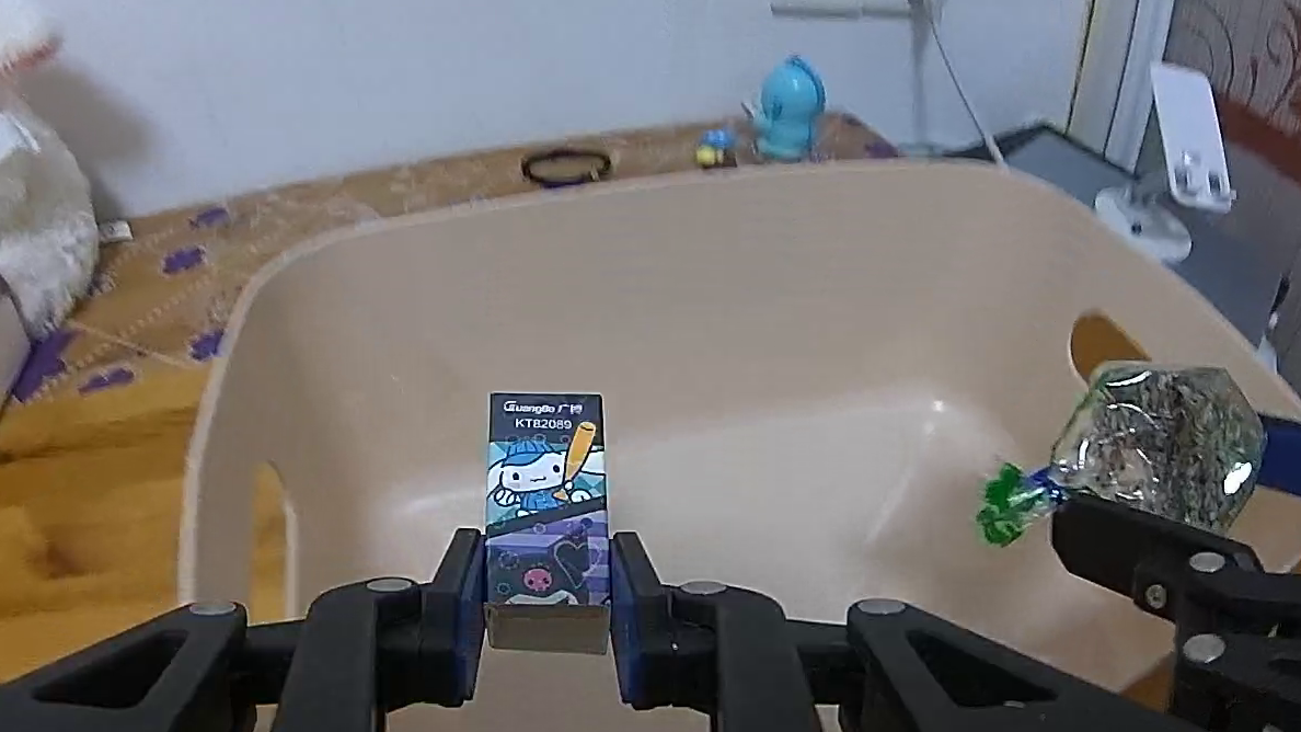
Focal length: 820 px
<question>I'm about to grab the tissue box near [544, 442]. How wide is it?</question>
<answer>Somewhere near 2.1 cm.</answer>
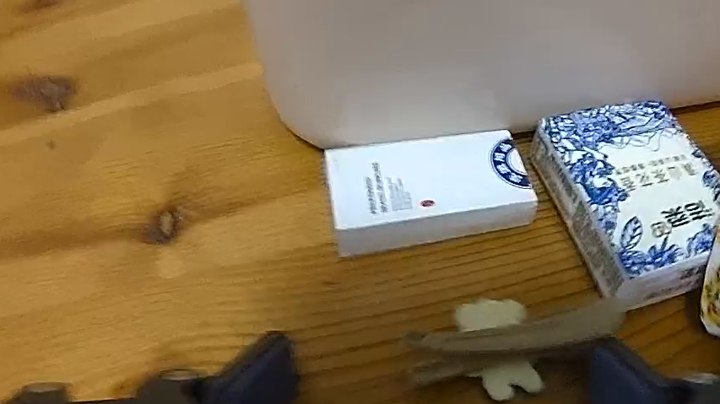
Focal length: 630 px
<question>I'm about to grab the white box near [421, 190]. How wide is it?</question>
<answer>Somewhere near 3.2 cm.</answer>
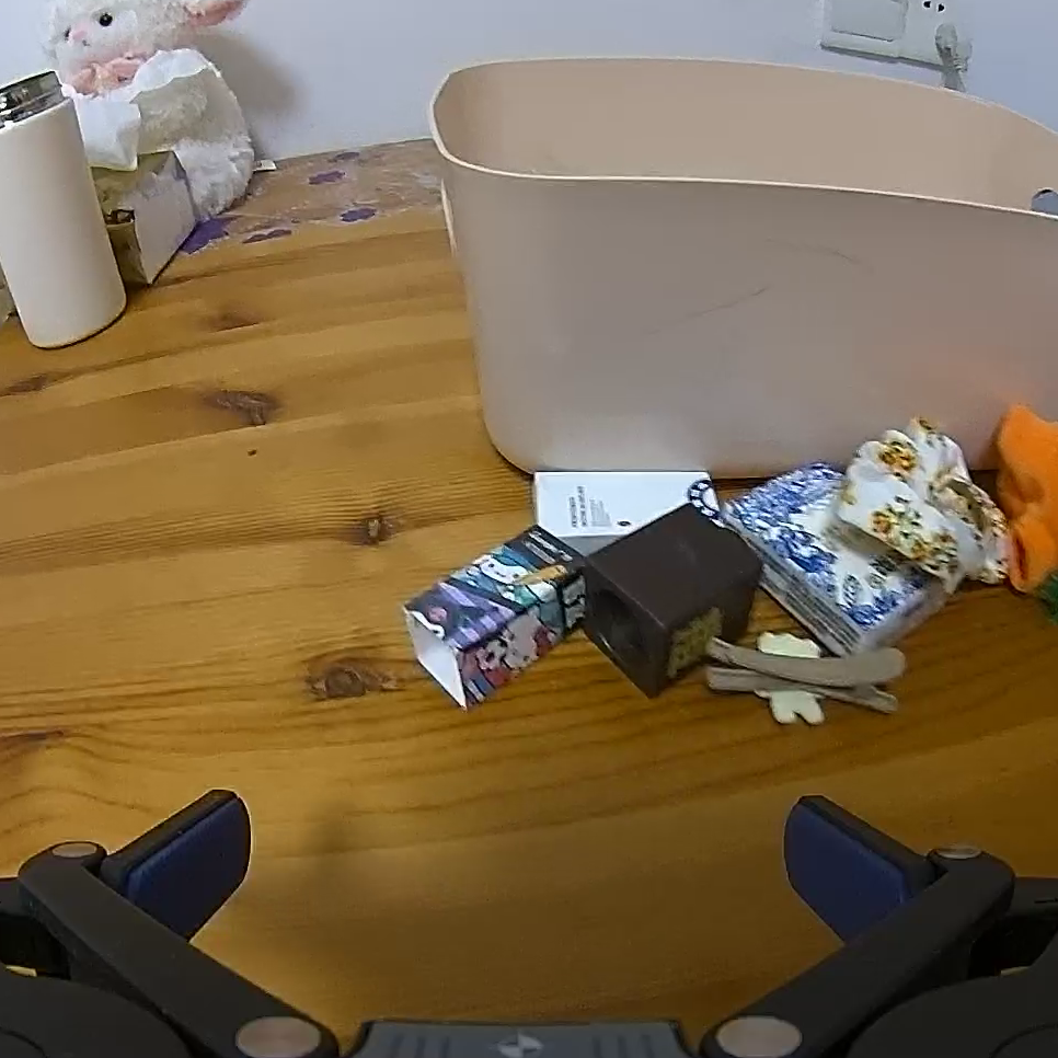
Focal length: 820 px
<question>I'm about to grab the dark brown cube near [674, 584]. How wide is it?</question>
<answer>Somewhere near 5.0 cm.</answer>
